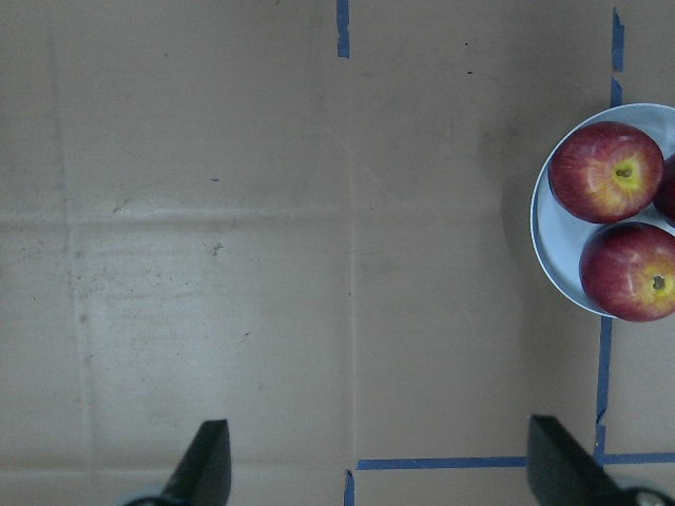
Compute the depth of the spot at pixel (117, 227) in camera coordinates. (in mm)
roughly 438 mm
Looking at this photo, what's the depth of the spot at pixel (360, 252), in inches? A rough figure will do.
roughly 17 in
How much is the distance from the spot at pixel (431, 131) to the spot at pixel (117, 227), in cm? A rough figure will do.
roughly 29 cm
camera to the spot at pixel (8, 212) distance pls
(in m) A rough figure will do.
roughly 0.44 m
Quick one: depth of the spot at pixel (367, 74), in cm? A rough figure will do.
roughly 42 cm
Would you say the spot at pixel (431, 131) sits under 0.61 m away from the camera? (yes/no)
yes
